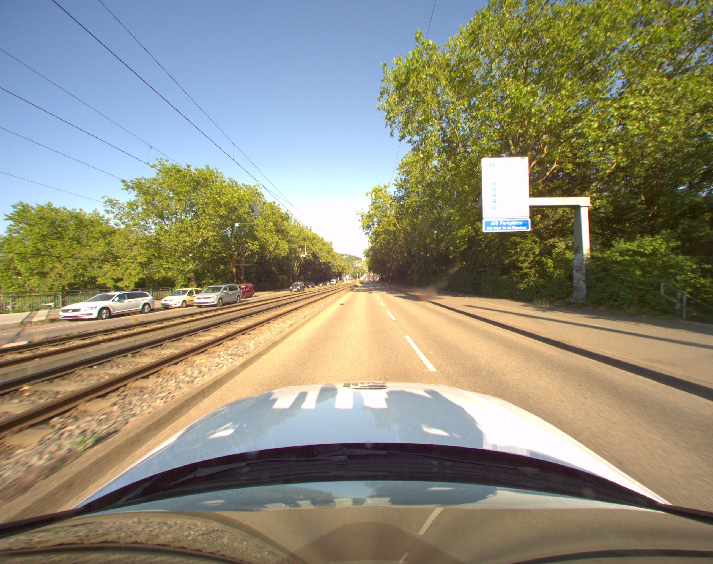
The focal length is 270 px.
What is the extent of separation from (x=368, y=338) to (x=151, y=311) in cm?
1787

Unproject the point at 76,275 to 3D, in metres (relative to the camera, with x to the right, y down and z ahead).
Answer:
(-25.47, -0.43, 23.85)

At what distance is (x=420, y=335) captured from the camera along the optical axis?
7.25m

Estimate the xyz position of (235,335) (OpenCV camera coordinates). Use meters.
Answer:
(-3.44, 1.49, 7.28)

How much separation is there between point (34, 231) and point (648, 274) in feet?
217

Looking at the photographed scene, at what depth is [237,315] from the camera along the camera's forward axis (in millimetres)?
10650

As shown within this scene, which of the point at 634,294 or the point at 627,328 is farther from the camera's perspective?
the point at 634,294

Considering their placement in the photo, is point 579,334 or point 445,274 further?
point 445,274

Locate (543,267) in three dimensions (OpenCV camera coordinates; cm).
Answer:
(927, -63, 1355)

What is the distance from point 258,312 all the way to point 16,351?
721 cm

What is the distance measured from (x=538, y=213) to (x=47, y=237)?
210 ft

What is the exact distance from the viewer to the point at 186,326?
336 inches

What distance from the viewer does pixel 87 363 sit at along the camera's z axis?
483 cm

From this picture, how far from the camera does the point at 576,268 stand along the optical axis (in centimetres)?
1172

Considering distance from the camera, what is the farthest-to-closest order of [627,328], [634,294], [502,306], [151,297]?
[151,297], [502,306], [634,294], [627,328]

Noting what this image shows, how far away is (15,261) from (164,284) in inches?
1372

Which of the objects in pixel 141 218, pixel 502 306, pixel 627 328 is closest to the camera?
pixel 627 328

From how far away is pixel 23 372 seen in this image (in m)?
4.41

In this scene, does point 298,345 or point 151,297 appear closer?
point 298,345

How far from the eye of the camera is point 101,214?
4913 centimetres

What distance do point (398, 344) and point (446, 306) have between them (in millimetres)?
9154

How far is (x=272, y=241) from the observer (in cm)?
3932

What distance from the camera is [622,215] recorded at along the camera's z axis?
1508cm
